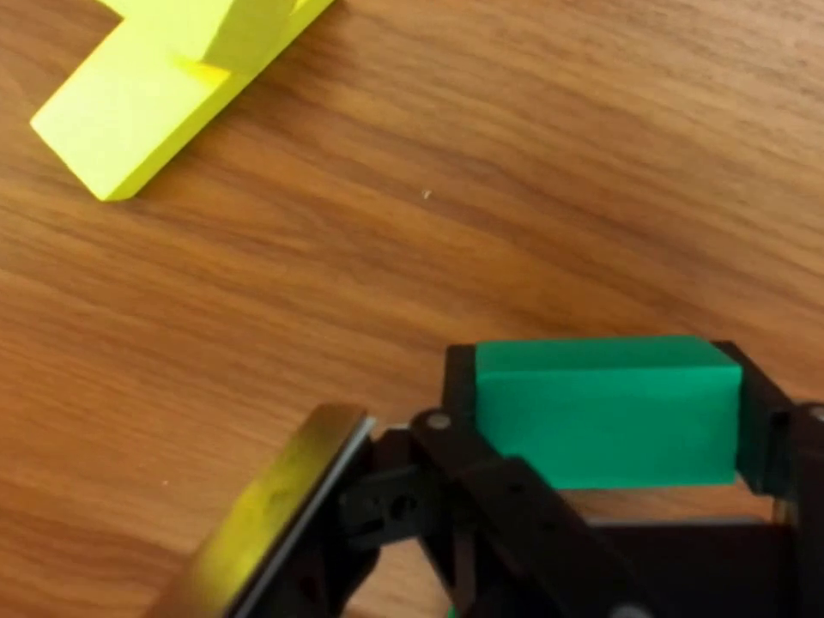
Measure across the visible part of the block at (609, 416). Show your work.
Real size ≈ 3.7 cm
Edges: (607, 338), (611, 489)
Apparent size = √((611 - 607)² + (489 - 338)²) = 151 px
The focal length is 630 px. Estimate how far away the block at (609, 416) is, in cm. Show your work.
Distance = focal length · real size / apparent size = 630 · 3.7 / 151 = 15.4 cm
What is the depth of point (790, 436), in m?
0.111
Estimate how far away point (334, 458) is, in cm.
10.7
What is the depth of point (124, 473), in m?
0.215
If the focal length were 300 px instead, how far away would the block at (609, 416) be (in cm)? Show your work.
Distance = focal length · real size / apparent size = 300 · 3.7 / 151 = 7.4 cm
